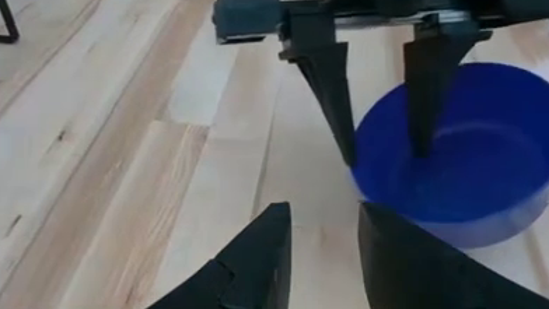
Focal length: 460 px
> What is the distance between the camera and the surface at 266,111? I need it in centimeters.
36.9 centimeters
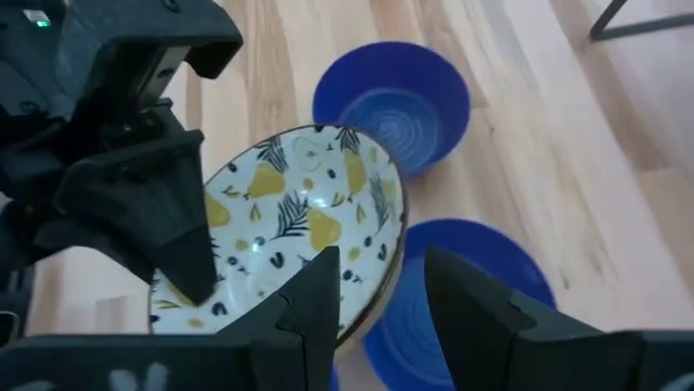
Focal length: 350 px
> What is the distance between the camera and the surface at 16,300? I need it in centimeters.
27.7 centimeters
